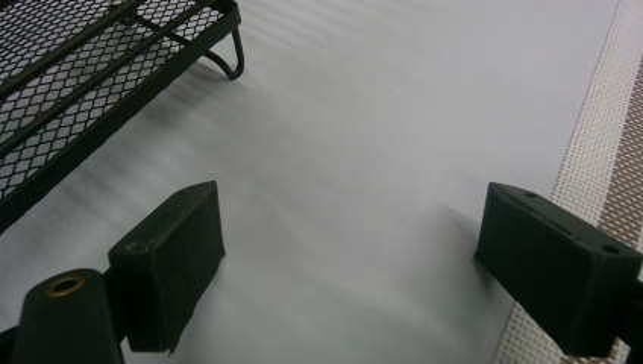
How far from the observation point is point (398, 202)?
0.372 ft

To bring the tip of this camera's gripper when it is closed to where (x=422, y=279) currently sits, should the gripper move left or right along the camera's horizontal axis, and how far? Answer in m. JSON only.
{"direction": "right", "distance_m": 0.022}

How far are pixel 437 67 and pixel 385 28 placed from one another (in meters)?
0.03

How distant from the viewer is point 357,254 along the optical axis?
0.10 metres

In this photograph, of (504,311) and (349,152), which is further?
(349,152)

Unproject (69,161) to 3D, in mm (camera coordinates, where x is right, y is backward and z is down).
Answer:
(-66, -85, -5)

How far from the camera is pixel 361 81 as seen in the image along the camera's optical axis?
13.9cm

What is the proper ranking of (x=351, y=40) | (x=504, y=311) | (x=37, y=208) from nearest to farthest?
(x=504, y=311)
(x=37, y=208)
(x=351, y=40)

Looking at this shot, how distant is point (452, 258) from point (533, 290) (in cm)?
3.3

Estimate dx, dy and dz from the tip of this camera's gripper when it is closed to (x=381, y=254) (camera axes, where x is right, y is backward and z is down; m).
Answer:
(0.010, 0.007, 0.017)

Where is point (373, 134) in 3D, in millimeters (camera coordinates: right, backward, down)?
(20, -126, -18)

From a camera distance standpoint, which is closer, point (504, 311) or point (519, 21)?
point (504, 311)

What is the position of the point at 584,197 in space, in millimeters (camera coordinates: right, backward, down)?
(90, -112, 6)

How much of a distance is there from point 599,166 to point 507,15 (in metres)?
0.09

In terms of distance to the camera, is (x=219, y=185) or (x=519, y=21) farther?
(x=519, y=21)

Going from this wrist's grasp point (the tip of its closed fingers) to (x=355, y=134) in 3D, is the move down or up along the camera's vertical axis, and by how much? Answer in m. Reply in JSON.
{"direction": "up", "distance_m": 0.025}

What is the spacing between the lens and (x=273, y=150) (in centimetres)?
12.4

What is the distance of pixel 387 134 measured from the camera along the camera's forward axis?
0.13 m

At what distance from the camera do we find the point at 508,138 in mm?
124

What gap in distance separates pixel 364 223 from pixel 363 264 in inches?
0.54

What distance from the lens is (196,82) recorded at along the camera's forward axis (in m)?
0.14

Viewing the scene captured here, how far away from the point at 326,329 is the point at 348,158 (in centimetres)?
5.8

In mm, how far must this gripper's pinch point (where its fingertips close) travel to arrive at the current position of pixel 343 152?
20

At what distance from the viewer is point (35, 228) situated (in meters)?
0.11

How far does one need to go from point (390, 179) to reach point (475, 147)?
35 millimetres

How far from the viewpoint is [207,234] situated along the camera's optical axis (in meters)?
0.08

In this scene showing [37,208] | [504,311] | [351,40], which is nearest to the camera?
[504,311]
